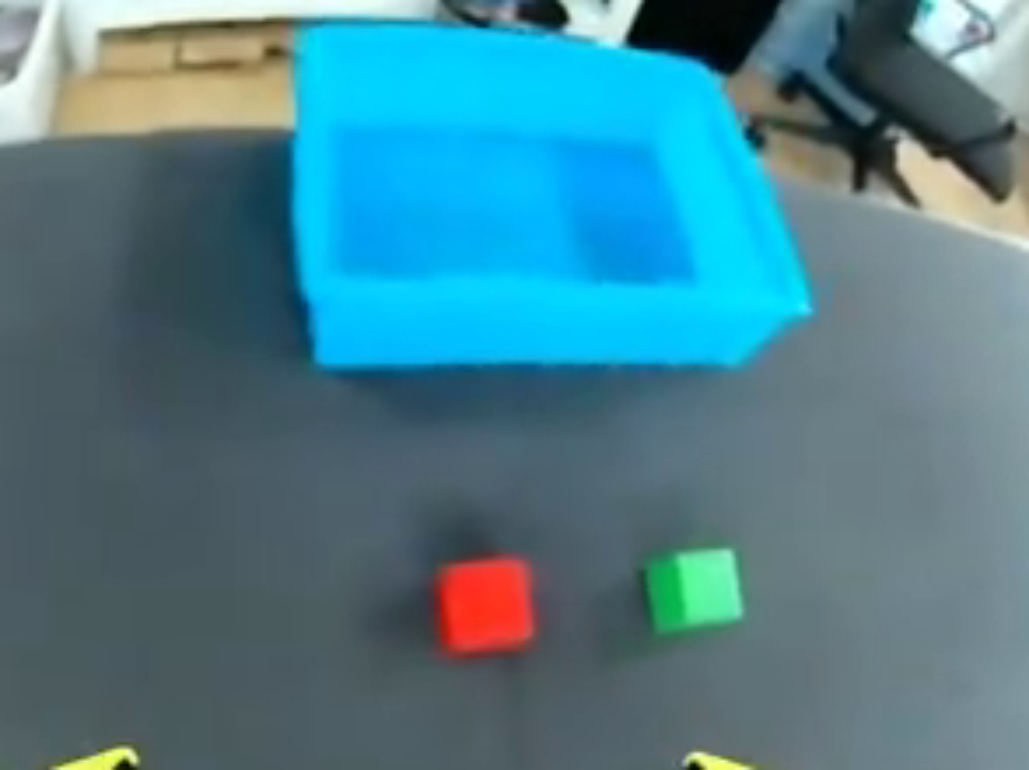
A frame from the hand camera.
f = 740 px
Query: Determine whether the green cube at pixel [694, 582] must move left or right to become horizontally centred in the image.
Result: left
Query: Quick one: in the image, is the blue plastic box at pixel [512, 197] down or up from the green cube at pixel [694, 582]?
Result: up
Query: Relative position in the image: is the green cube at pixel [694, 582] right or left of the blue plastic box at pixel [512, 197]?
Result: right
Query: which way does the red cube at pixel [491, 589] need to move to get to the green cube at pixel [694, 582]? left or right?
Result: right
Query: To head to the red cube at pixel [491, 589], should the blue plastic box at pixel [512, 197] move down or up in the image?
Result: down
